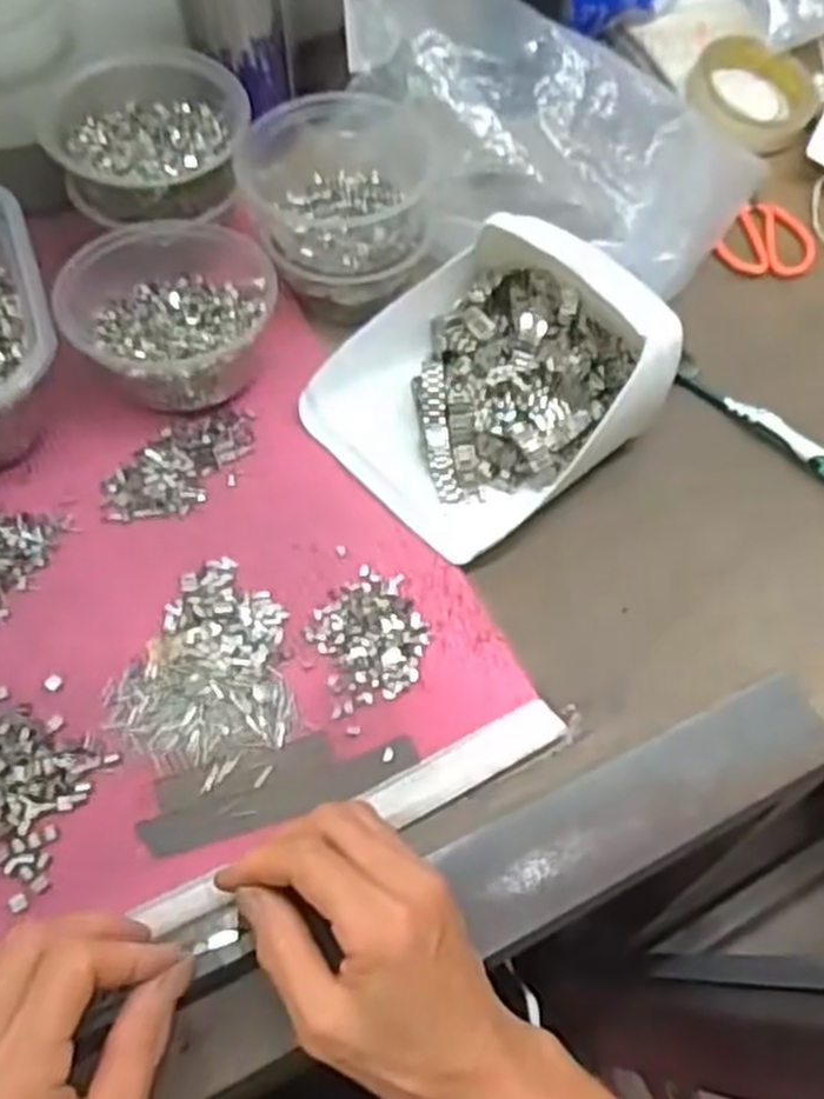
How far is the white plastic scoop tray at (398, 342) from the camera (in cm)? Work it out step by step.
Opposite edges: (373, 495), (634, 274)
Physical size ≈ 18.9 cm
Size in pixels = √((634 - 373)² + (495 - 274)²) = 342 px
Focal length ≈ 910 px
Distance from the camera = focal length × physical size / size in pixels = 910 × 18.9 / 342 = 50.3 cm
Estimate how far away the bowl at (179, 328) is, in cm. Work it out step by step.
Opposite edges: (52, 305), (276, 305)
Physical size ≈ 13.0 cm
Size in pixels = 276 - 52 = 224 px
Distance from the camera = focal length × physical size / size in pixels = 910 × 13.0 / 224 = 52.8 cm
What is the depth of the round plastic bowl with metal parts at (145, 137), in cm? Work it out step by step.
Opposite edges: (40, 122), (250, 122)
Physical size ≈ 12.8 cm
Size in pixels = 250 - 40 = 210 px
Distance from the camera = focal length × physical size / size in pixels = 910 × 12.8 / 210 = 55.5 cm
